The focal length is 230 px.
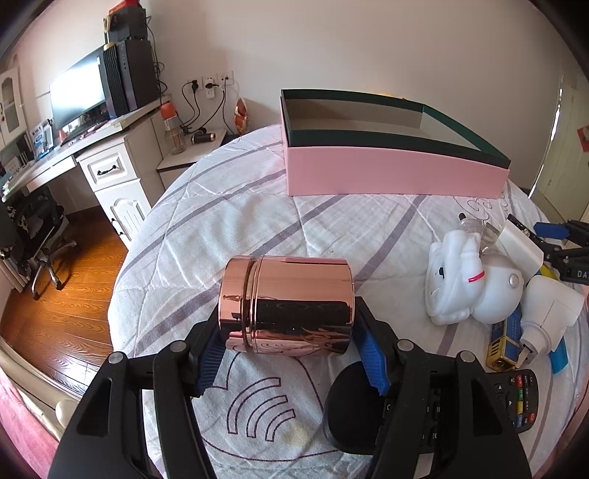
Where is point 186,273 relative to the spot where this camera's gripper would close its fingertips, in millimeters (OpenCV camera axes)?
(-66, -15, 5)

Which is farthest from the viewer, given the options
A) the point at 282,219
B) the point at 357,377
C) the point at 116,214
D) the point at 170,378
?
the point at 116,214

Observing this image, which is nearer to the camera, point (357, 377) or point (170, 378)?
point (170, 378)

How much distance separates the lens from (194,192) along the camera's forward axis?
20.1 centimetres

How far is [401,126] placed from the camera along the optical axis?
356 mm

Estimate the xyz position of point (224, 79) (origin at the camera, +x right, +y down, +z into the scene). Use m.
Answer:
(-0.349, -0.878, 0.951)

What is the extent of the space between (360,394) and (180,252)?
0.458 feet

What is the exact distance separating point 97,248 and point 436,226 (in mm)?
1735

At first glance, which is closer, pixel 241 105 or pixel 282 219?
pixel 282 219

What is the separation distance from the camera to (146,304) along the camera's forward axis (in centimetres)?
11.8

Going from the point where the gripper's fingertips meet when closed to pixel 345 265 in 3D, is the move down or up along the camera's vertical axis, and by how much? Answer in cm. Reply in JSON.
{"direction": "up", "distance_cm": 2.4}

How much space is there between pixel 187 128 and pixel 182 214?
48.95 inches

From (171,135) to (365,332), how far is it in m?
1.129

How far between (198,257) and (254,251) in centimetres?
3.9

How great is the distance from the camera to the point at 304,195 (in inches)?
7.71

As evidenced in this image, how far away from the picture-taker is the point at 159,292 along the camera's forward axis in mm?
125

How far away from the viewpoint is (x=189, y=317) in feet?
0.373

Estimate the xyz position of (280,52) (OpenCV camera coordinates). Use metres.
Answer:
(-0.046, -0.996, 0.877)

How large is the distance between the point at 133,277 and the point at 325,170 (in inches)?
6.73

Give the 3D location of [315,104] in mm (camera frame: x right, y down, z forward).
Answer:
(44, -235, 333)

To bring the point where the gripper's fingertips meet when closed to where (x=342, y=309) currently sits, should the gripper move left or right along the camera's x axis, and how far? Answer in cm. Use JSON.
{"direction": "right", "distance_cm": 2.2}

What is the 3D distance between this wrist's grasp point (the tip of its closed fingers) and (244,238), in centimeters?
5.5

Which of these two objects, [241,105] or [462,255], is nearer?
[462,255]

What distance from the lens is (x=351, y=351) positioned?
0.101 m

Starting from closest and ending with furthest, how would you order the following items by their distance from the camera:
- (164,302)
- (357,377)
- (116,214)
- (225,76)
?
(357,377) < (164,302) < (116,214) < (225,76)

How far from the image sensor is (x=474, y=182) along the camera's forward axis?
187 millimetres

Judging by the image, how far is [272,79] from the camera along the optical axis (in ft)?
3.253
